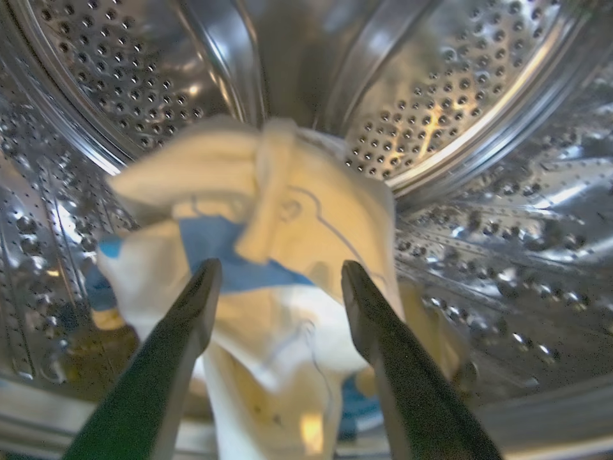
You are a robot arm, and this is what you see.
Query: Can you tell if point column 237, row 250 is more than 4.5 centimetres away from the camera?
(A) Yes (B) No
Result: (A)
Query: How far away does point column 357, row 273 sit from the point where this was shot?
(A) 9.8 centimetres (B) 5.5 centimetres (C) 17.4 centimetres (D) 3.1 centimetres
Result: (A)
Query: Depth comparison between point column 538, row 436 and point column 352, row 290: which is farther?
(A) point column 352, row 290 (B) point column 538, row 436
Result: (B)
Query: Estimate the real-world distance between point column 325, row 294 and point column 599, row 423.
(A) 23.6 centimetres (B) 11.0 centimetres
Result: (B)
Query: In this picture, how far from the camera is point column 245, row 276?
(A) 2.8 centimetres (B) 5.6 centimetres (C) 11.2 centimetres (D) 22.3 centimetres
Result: (C)
